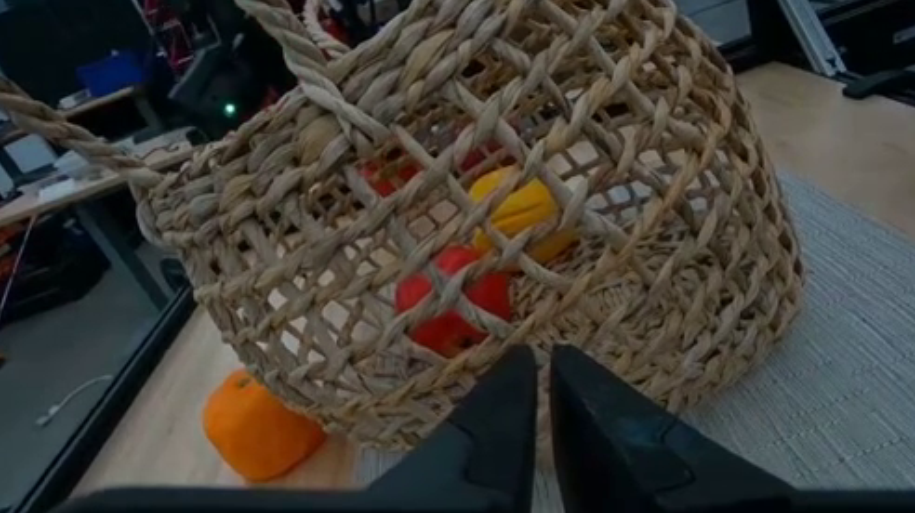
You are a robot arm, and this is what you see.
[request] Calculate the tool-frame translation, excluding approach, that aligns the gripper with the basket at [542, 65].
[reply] Right by 0.3 cm / up by 5.3 cm.
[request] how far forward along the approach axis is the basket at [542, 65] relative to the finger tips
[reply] About 9.0 cm.
